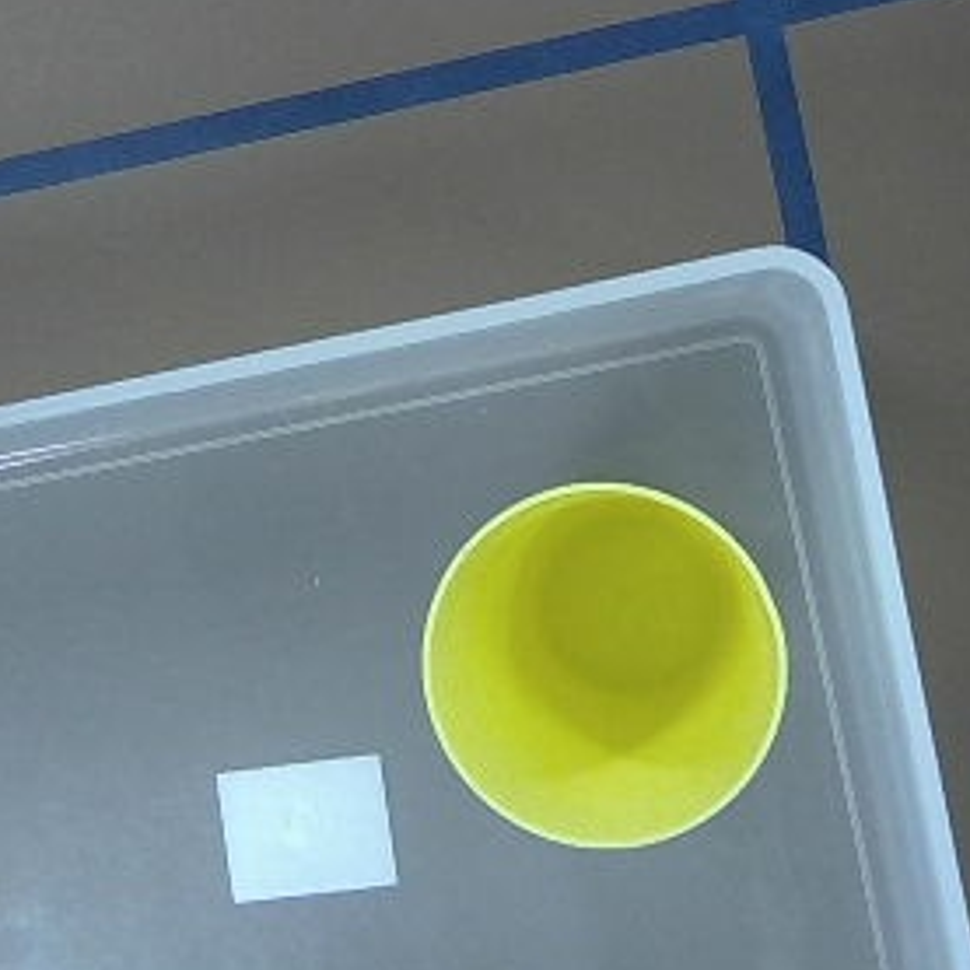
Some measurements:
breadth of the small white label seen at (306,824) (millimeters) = 44
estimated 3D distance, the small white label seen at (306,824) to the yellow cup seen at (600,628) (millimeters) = 95
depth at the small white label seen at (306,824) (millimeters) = 431
